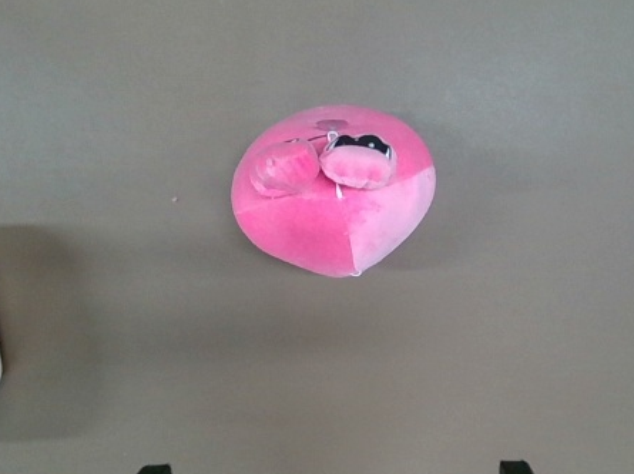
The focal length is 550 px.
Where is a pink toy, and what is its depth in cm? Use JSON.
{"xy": [334, 185], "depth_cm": 42.7}
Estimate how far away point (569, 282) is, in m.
0.593
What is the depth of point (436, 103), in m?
0.561
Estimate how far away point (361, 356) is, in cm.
62.0
